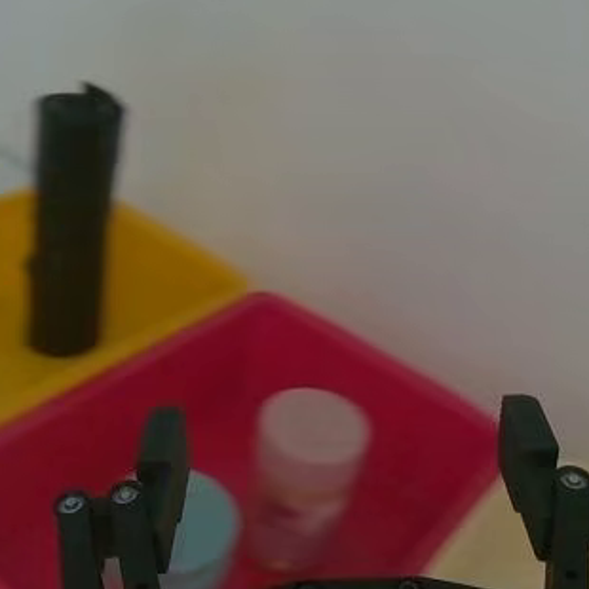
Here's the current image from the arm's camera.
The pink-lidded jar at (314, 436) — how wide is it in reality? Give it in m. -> 0.045 metres
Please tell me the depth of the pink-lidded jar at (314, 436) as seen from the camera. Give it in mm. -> 341 millimetres
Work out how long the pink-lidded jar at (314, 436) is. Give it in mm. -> 90 millimetres
